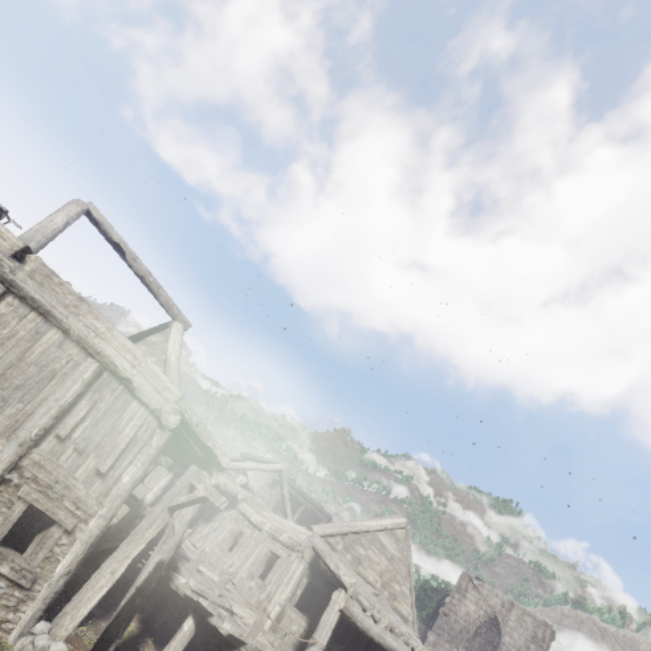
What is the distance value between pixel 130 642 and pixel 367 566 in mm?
8588

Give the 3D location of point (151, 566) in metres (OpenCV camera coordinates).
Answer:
(-4.31, 5.99, 9.96)

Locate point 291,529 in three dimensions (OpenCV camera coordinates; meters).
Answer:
(-1.28, 7.43, 14.82)

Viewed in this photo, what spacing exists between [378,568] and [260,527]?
512 cm

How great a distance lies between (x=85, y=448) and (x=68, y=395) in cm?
128

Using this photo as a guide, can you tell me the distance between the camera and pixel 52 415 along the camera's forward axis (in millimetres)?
8427

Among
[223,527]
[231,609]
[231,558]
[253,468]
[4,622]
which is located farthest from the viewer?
[253,468]

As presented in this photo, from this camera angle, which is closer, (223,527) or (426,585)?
(223,527)

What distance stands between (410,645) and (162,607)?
29.4 feet

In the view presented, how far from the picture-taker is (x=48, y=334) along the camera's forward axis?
8518mm

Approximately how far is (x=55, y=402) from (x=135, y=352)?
1.97m

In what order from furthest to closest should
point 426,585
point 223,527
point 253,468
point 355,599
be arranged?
1. point 426,585
2. point 253,468
3. point 223,527
4. point 355,599

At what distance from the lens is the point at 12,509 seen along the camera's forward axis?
7997 millimetres

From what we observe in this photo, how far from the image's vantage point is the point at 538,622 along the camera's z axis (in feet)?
84.7

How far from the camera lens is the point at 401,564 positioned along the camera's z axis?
17.3 metres

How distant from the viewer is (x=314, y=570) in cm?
1409

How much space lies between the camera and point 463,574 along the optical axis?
96.0 ft

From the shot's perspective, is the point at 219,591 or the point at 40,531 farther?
the point at 219,591

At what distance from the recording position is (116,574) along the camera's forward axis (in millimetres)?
7394

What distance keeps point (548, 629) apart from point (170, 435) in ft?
92.4

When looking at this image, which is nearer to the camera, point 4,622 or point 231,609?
point 4,622

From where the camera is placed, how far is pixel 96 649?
30.0 feet

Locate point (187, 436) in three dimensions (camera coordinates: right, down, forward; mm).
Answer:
(-4071, 3315, 12118)
